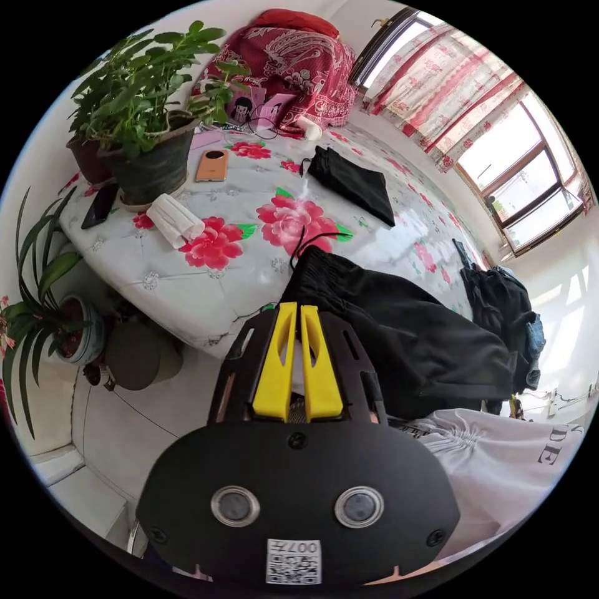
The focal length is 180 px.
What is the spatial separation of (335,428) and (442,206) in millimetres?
2188

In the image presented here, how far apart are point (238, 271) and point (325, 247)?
0.231 m

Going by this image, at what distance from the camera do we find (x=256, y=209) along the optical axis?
1.328ft

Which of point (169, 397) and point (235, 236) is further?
point (169, 397)

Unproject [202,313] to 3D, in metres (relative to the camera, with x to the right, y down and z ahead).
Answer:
(-0.175, 0.015, 0.281)

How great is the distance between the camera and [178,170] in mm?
277

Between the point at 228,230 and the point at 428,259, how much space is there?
814 mm

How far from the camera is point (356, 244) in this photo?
0.490 metres

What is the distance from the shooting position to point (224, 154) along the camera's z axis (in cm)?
42.8

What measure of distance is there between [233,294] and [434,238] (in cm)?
109.7

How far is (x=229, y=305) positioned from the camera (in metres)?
0.303

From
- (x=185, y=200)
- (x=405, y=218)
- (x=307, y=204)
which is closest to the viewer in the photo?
(x=185, y=200)

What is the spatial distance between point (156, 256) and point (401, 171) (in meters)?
1.765

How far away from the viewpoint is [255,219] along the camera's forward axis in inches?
15.46

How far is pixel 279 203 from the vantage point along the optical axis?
437 millimetres

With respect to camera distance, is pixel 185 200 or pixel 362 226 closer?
pixel 185 200

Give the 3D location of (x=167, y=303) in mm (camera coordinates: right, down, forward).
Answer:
(-243, -3, 263)

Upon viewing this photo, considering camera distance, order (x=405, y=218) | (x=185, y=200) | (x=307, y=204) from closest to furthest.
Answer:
(x=185, y=200), (x=307, y=204), (x=405, y=218)

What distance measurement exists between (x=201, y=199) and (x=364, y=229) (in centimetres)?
49.6

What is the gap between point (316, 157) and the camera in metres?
0.560

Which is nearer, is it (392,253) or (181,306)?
(181,306)

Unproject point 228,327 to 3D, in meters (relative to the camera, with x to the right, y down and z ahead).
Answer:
(-0.128, 0.039, 0.291)

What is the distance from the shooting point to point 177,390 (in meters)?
0.887
